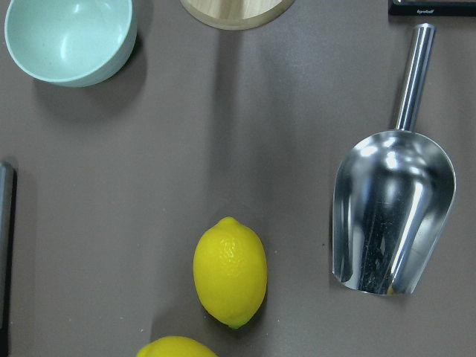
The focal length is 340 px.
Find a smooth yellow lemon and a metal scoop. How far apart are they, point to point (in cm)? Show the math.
Smooth yellow lemon: pixel (230, 269), depth ~ 27.5 cm
Metal scoop: pixel (396, 181), depth ~ 30.3 cm
Difference in the image plane ~ 16.1 cm
Depth difference = 30.3 - 27.5 = 2.8 cm
Straight-line distance = sqrt(difference in the image plane**2 + depth difference**2) = sqrt(16.1**2 + 2.8**2) = 16.3 cm
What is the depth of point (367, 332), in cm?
31.5
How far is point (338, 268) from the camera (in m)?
0.32
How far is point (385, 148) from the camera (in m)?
0.30
